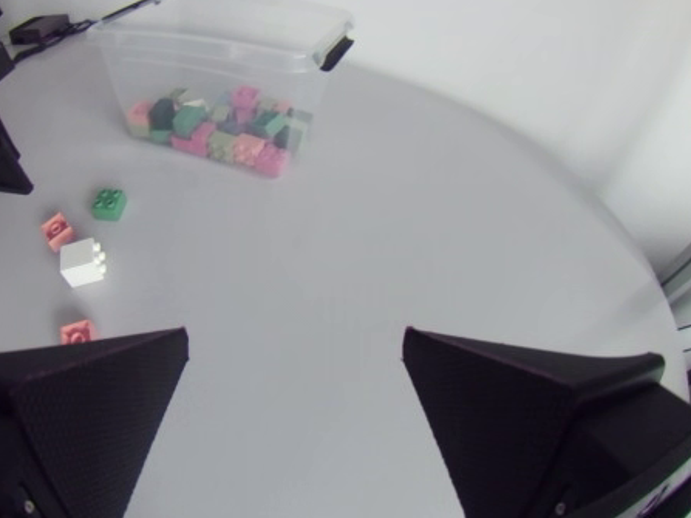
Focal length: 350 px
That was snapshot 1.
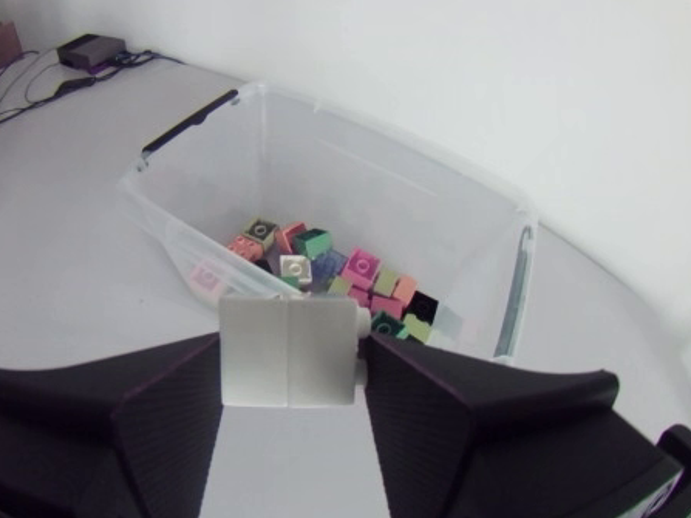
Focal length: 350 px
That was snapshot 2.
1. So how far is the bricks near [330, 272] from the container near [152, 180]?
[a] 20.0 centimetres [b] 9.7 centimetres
[a]
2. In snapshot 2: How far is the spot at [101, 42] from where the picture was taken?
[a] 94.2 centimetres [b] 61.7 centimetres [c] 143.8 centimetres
[b]
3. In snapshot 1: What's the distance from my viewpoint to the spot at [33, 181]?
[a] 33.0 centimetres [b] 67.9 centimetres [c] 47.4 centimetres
[a]
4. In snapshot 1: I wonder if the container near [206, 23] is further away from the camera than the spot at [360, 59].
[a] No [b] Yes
[a]
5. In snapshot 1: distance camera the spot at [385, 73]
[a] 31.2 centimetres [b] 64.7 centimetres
[b]
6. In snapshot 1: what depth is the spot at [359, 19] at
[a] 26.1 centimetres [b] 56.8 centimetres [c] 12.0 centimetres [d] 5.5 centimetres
[b]
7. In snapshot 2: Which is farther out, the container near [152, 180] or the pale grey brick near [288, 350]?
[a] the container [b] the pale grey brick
[a]
